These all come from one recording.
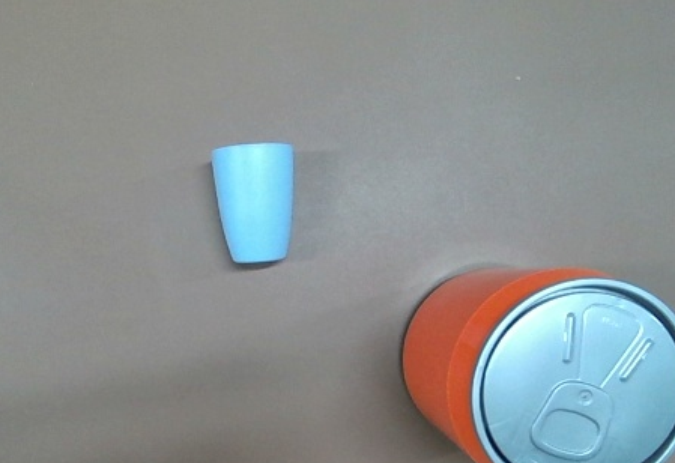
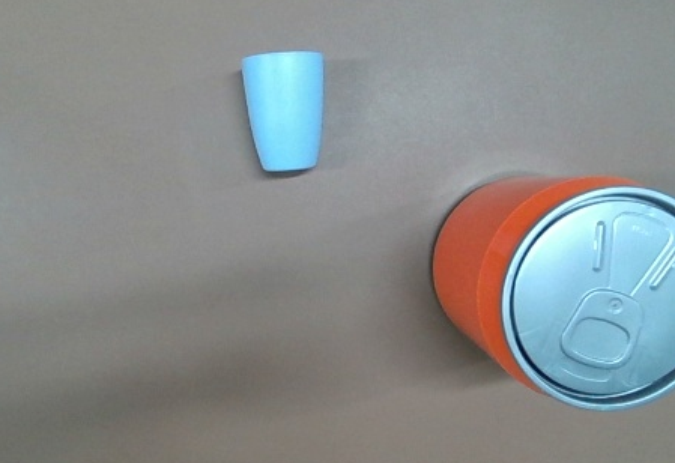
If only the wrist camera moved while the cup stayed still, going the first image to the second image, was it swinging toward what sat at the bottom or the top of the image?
the bottom

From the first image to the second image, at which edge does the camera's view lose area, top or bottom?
top

